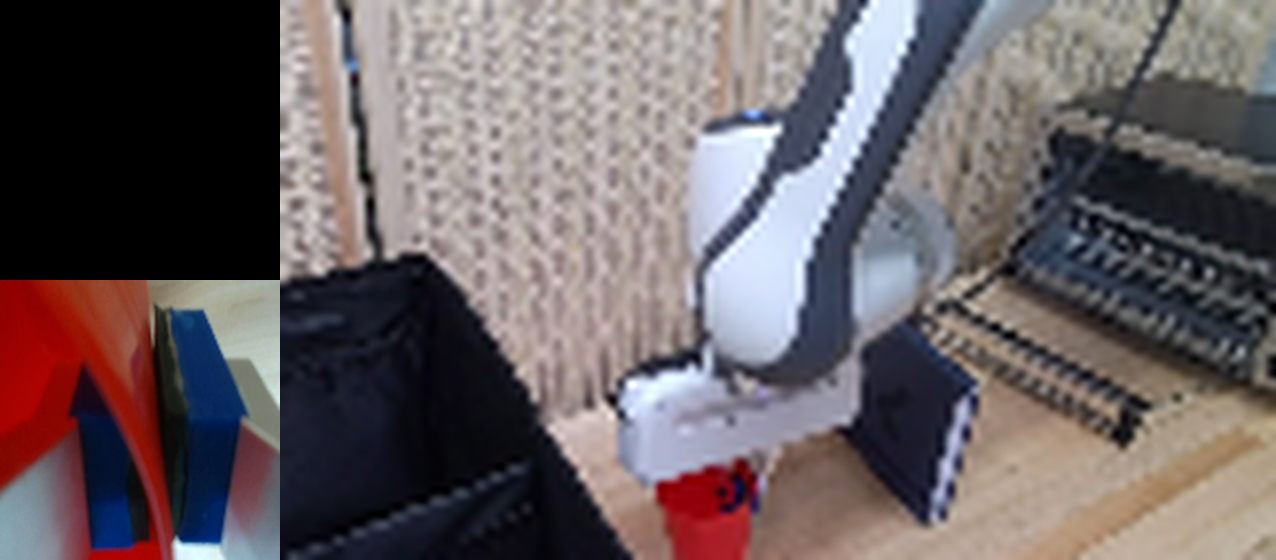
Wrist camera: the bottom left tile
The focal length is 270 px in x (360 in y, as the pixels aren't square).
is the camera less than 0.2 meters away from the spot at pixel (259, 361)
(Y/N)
Y
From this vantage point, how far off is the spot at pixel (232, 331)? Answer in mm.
roughly 127 millimeters
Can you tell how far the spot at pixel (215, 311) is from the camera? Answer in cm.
roughly 12.3 centimeters
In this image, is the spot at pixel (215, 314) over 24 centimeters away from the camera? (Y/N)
N
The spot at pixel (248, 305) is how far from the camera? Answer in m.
roughly 0.122 meters
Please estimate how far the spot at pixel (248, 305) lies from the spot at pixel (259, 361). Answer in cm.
roughly 2.3 centimeters
